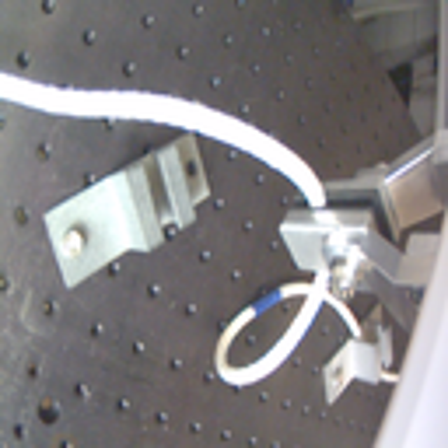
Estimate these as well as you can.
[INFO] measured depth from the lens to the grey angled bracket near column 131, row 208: 16.2 cm
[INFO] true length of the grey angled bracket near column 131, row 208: 8.8 cm
